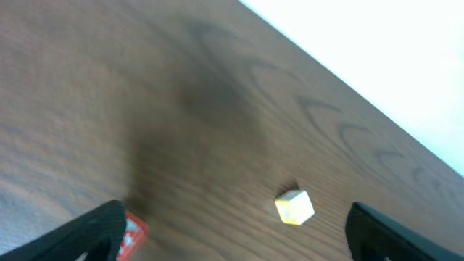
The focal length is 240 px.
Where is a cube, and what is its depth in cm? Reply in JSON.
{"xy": [293, 204], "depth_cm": 28.3}
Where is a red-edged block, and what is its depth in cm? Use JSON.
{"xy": [135, 233], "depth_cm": 19.2}
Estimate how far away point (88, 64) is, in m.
0.232
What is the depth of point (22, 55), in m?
0.207
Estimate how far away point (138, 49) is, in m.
0.262
